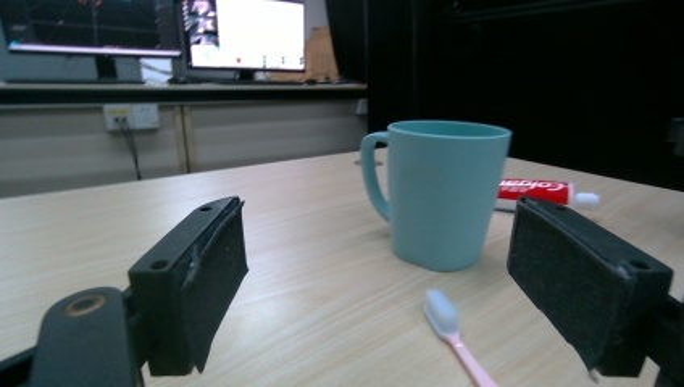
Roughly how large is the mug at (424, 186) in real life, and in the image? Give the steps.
True size ~ 12.1 cm
Endpoints: (407, 260), (441, 121)
Size in pixels = sqrt((441 - 407)**2 + (260 - 121)**2) = 143 px
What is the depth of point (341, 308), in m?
0.22
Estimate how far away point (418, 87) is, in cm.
151.3
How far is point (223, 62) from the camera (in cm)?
170.2
